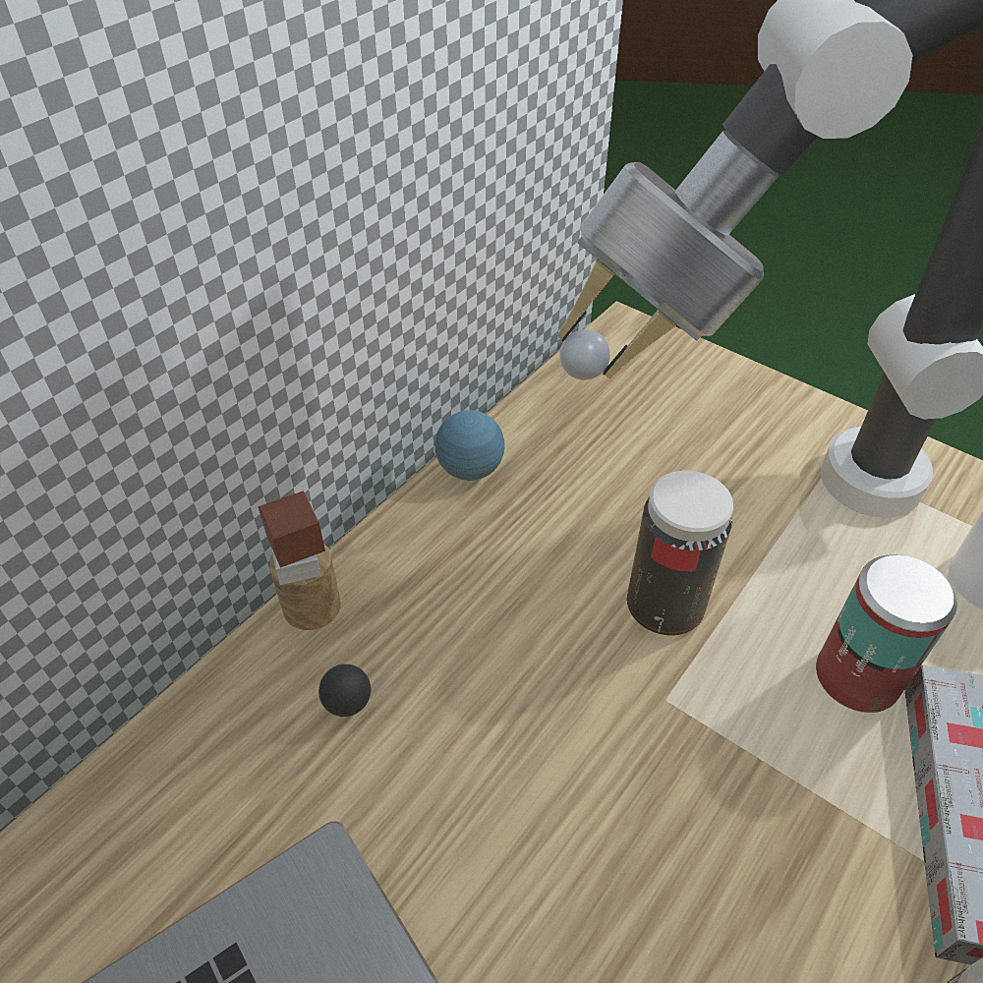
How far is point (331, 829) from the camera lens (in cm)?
61.8

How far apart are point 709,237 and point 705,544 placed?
218mm

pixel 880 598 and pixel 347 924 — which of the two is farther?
pixel 880 598

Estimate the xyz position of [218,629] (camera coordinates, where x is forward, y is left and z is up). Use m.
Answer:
(0.792, 0.244, -0.123)

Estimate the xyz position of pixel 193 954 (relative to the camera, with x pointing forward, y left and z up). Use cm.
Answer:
(56.4, 19.0, -29.5)

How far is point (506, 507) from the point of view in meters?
0.83

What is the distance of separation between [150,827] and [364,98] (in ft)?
1.78

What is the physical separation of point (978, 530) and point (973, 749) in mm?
194

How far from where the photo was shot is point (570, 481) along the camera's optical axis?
85.7 cm

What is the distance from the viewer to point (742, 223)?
2.70 meters

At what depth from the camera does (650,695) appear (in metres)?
0.70

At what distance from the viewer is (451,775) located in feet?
2.15

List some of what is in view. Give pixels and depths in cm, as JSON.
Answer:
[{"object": "ball", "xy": [469, 445], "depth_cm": 80.9}]

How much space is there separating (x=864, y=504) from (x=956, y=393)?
137 mm

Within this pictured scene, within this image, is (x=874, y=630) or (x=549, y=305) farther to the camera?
(x=549, y=305)

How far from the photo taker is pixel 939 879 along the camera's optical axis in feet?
1.92

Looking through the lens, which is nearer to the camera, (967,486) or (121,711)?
(121,711)

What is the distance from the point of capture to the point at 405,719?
2.256 feet
